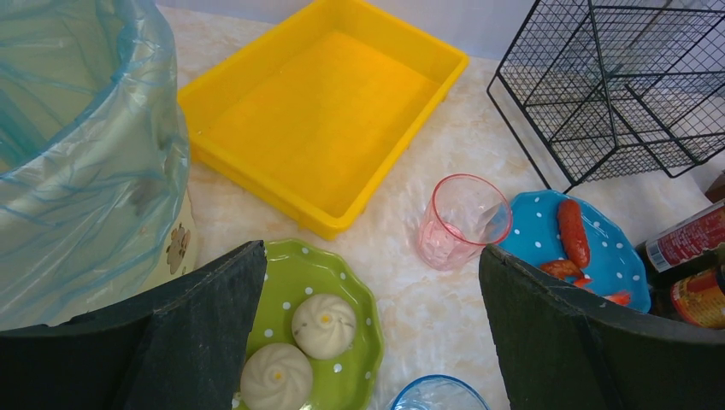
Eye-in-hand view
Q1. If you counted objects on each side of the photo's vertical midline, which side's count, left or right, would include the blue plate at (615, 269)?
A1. Right.

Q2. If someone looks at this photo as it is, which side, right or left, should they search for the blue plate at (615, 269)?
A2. Right.

